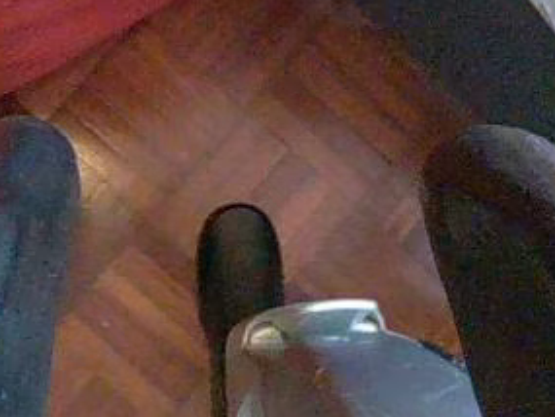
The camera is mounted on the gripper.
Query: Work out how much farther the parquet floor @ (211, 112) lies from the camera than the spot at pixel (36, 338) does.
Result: ~59.6 cm.
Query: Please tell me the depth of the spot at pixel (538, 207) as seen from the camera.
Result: ~8.3 cm.
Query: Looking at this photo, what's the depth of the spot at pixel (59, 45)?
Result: ~56.1 cm.
